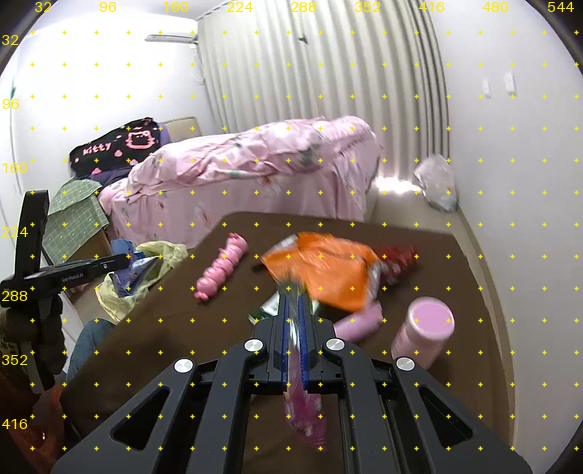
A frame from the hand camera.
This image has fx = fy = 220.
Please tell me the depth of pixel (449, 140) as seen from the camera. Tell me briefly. Its depth is about 5.1 ft.
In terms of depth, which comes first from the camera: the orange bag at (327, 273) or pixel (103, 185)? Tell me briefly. The orange bag at (327, 273) is closest.
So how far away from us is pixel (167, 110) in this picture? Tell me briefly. Looks like 6.5 ft.
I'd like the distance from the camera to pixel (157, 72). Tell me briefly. It's 5.5 ft away.
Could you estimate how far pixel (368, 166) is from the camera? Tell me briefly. 3.5 ft, roughly.
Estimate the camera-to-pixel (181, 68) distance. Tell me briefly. I'd estimate 6.4 ft.
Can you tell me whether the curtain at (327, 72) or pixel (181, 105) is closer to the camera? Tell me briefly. Going with the curtain at (327, 72).
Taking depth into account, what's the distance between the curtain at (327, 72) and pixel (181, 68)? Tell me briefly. That's roughly 6.1 ft.
